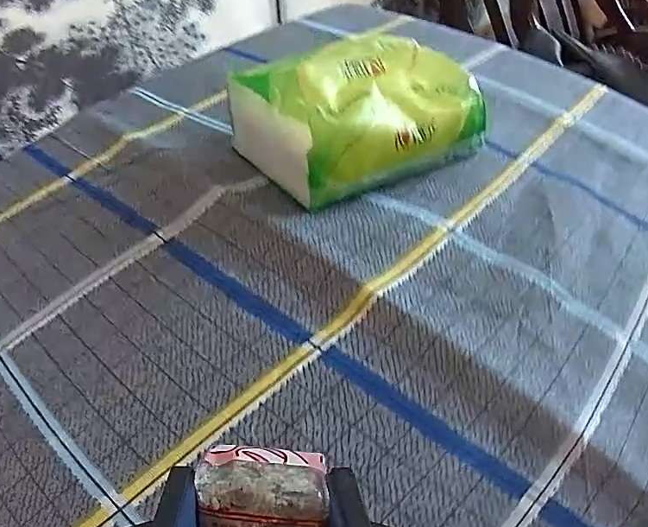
In this photo, of point 392,259 and point 185,480, the more distant one is point 392,259.
Of point 47,270 and point 17,430, the camera is closer to point 17,430.
The camera is separated from point 411,184 by 309 mm.
